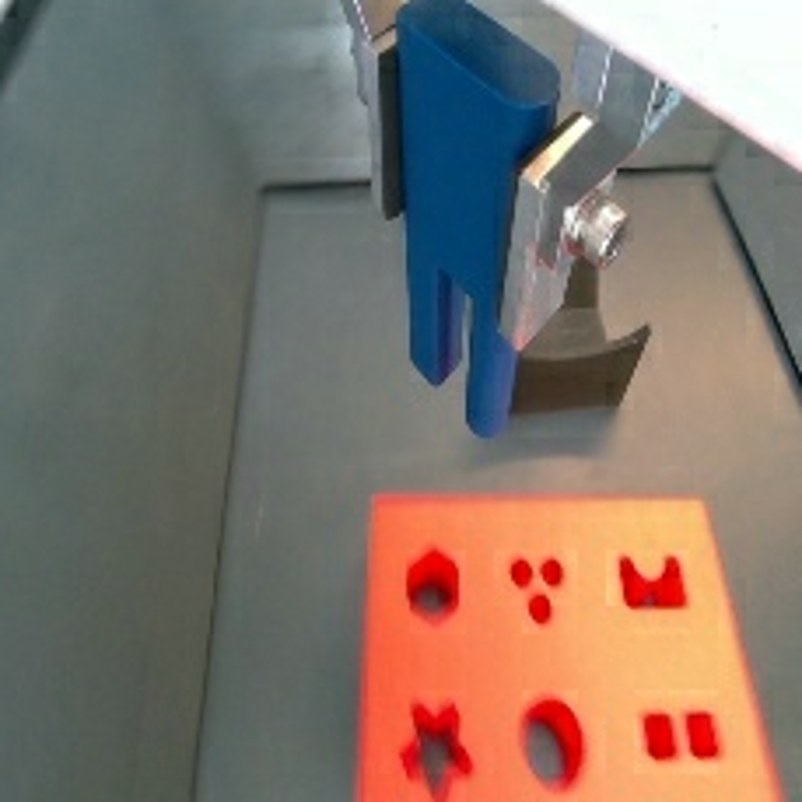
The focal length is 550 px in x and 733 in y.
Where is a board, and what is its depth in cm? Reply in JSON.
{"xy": [551, 649], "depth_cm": 33.1}
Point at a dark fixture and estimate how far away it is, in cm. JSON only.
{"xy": [586, 369], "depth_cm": 43.5}
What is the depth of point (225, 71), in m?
0.563
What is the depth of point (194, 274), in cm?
46.2
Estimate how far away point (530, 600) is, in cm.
34.5
